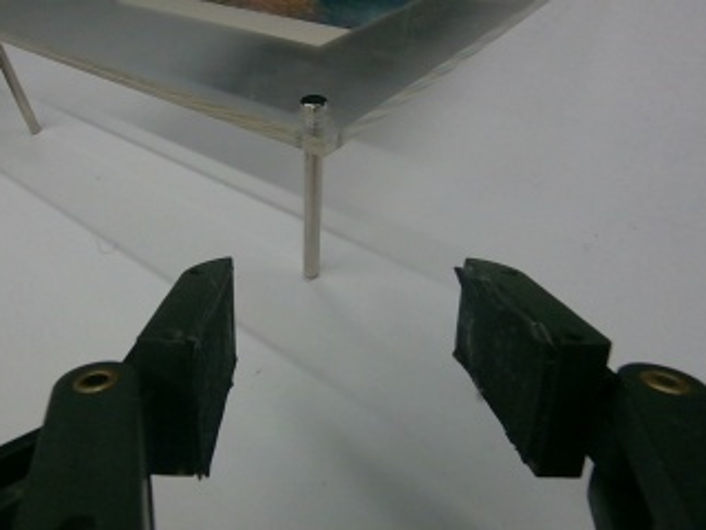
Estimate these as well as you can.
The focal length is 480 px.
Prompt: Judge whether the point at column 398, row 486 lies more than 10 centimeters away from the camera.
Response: yes

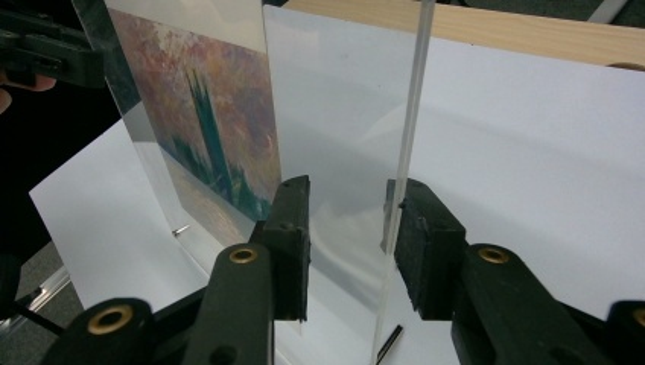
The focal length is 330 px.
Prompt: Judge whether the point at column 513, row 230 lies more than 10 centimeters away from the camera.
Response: yes

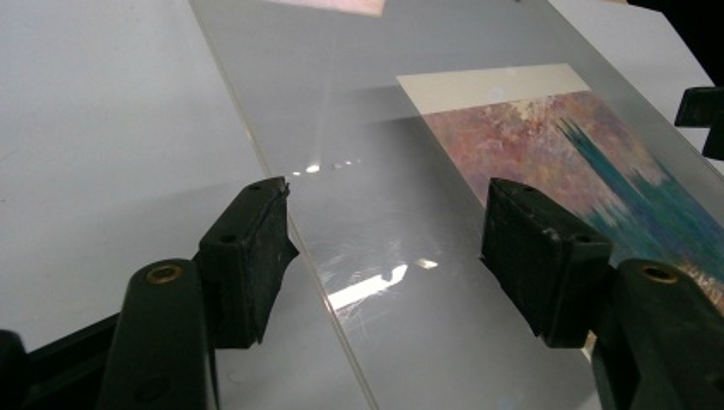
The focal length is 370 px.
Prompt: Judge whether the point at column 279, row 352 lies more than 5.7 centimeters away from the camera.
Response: yes

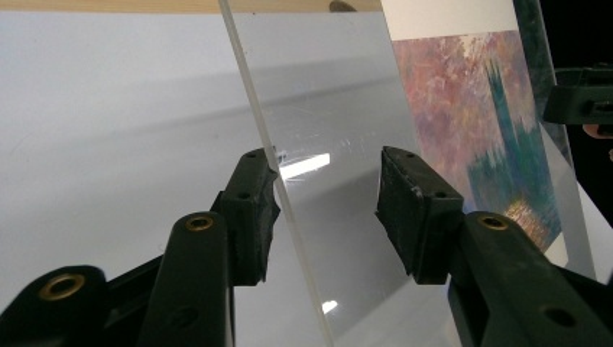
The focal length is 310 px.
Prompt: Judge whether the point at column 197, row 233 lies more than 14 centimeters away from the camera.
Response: no

